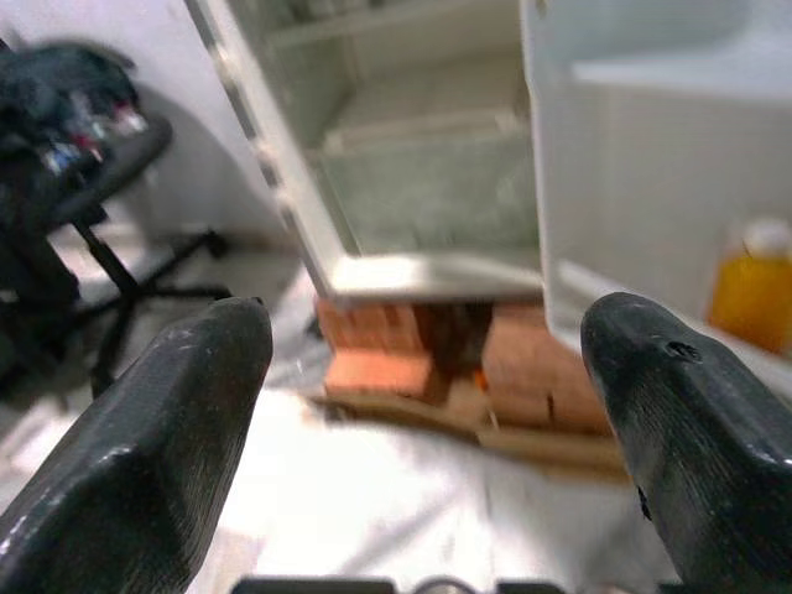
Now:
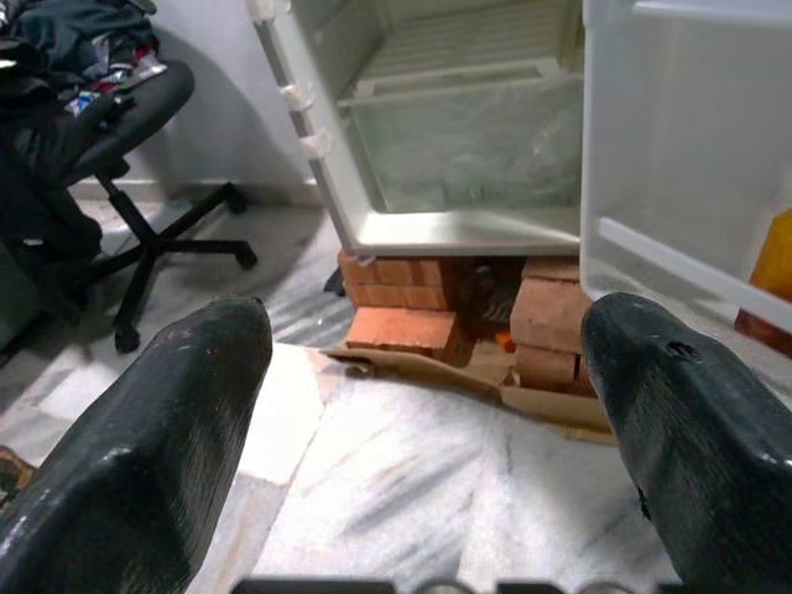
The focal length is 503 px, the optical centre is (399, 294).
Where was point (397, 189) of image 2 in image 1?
[370, 235]
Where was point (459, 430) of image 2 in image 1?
[439, 472]
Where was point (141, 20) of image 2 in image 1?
[119, 74]
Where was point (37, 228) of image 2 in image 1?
[11, 280]
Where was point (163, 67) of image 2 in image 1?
[142, 119]
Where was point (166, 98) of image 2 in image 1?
[144, 149]
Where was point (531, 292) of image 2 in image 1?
[502, 333]
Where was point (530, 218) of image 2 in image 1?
[499, 259]
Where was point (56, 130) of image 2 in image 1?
[32, 184]
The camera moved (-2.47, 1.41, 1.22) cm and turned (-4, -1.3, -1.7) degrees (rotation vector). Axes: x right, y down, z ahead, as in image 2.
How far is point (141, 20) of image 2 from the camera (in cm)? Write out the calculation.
Same point in image 1: (119, 74)
Lens distortion: small
Corrected for the turn = (119, 74) rotated by (4, 1.3, 1.7) degrees = (132, 25)
Shift in x = 132 - 141 = -9 px, too small to triangulate
Estimated depth ≈ 110.0 cm
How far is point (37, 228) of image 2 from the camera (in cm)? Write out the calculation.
Same point in image 1: (11, 280)
Lens distortion: small
Corrected for the turn = (11, 280) rotated by (4, 1.3, 1.7) degrees = (28, 234)
Shift in x = 28 - 37 = -9 px, too small to triangulate
Estimated depth ≈ 94.0 cm
